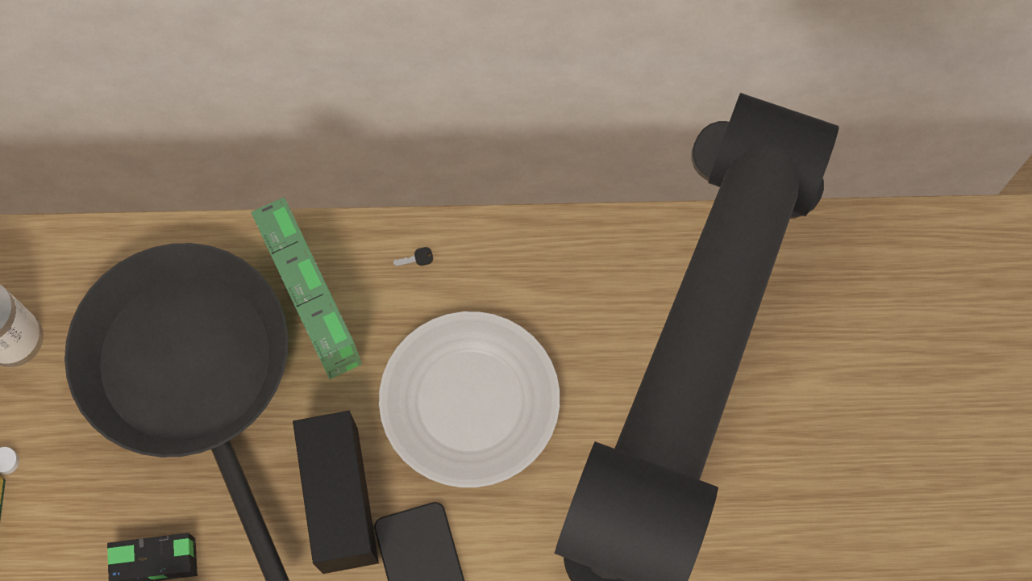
Prompt: So which is further, the box at (307,288) or point (636,539)?
Response: box at (307,288)

Prompt: Farther one, point (230,489) or point (773,91)?
Response: point (773,91)

Prompt: Give the depth of the key at (417,257) relative to the camera. (Unit: feet)
Response: 5.3

Prompt: Give the depth of the plate at (469,399) relative to the camera. (Unit: feet)
Response: 5.2

Prompt: For this image, determine the depth of point (771,131). (Unit: feet)
Response: 3.6

Prompt: Any idea how far the plate at (469,399) is from point (230,489) in feet?
Response: 0.9

Prompt: The key at (417,257) from the box at (307,288), distance in feet?
Response: 0.5

Prompt: What's the camera's distance to point (487,457) in feet?
Response: 5.1

